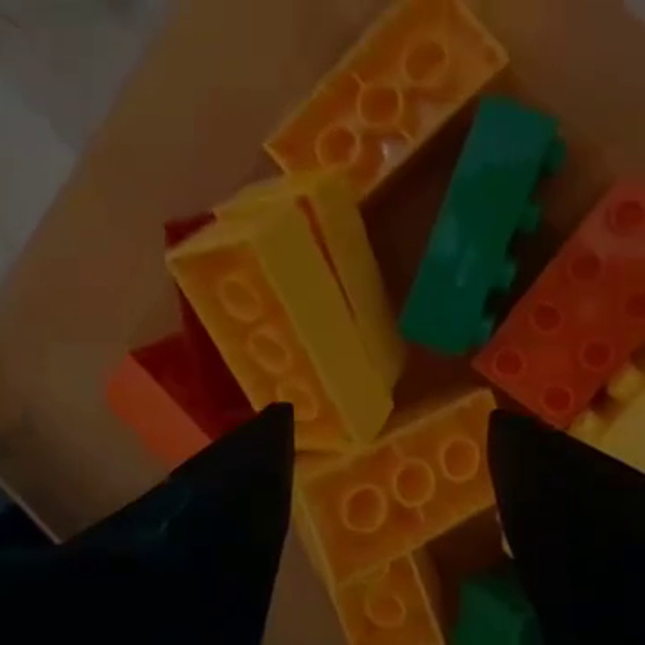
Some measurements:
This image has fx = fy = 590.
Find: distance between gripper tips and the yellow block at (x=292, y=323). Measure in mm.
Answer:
Measured at the fingertips, my distance to the yellow block at (x=292, y=323) is 43 millimetres.
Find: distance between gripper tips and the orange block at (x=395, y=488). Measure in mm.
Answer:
Measured at the fingertips, my distance to the orange block at (x=395, y=488) is 56 millimetres.
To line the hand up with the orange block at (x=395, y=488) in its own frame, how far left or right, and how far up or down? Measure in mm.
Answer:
In the gripper frame, pointing the fingers straight at the orange block at (x=395, y=488) calls for a shift of 4 millimetres to the right and 42 millimetres down.
